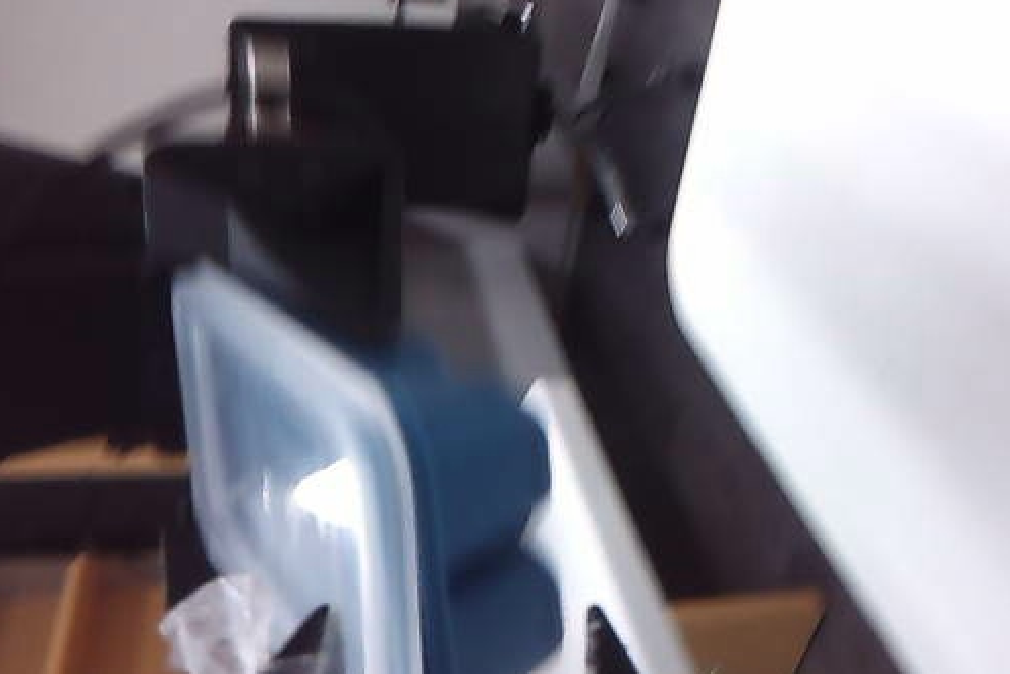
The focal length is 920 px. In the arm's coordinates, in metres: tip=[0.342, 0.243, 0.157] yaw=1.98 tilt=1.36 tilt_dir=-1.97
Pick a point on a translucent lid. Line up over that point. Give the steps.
Translucent lid: pixel (330, 520)
Going straight down, the gripper lands: right of the image
Error right in the image ≈ -0.057 m
Error up in the image ≈ 0.007 m
Image right, in the arm's axes = (cos(yaw), sin(yaw)) = (cos(1.98), sin(1.98)) = (-0.398, 0.917)
Image up, in the arm's axes = (-sin(yaw), cos(yaw)) = (-0.917, -0.398)
Move = error right × image right + error up × image up = -0.057 × (-0.398, 0.917) + 0.007 × (-0.917, -0.398) = (0.016, -0.055) m
Goal = tip + move = (0.342, 0.243) + (0.016, -0.055) = (0.358, 0.188) m
Distance to move = √(0.016² + (-0.055)²) = 0.057 m
Lined up to begin with (within 0.02 m)? 0.057 ≥ 0.02, so no
